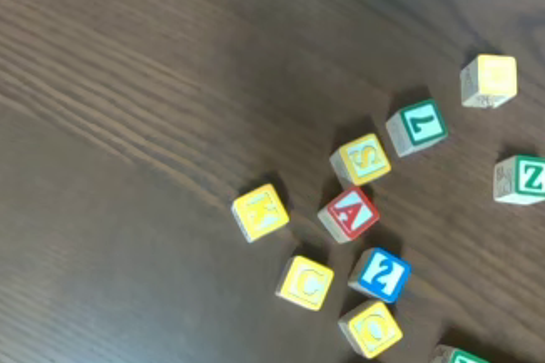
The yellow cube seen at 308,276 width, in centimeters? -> about 3.1 cm
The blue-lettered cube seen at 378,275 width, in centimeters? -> about 3.6 cm
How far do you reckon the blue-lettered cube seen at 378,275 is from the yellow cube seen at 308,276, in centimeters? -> about 5.0 cm
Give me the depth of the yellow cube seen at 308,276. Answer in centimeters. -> about 37.5 cm
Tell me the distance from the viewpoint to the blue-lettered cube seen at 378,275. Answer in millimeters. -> about 379 mm
